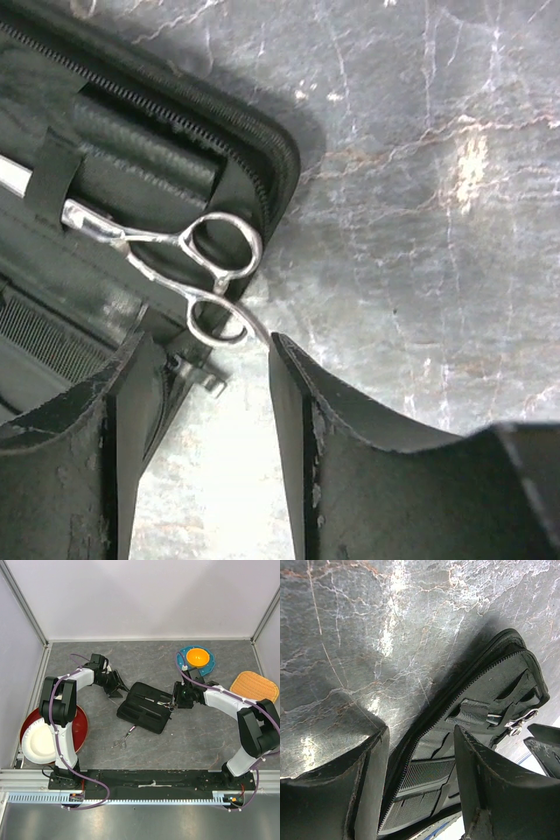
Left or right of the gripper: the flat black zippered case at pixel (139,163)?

Left, judging by the image.

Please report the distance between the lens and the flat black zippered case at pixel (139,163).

Roughly 16.4 centimeters.

